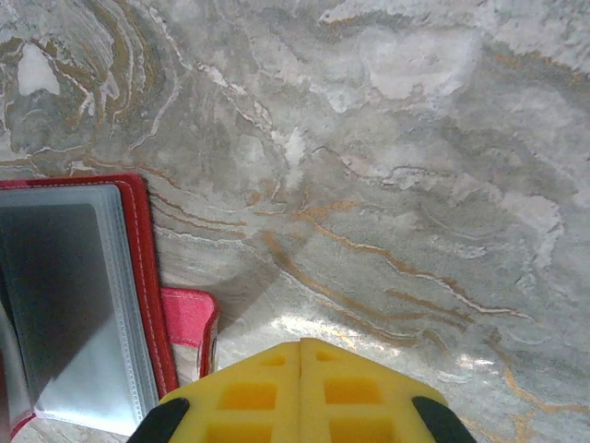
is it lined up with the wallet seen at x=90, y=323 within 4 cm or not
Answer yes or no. No.
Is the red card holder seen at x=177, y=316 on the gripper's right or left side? left
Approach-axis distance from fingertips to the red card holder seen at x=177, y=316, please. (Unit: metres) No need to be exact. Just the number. 0.03
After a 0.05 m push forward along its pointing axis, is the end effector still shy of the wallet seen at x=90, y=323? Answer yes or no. No.
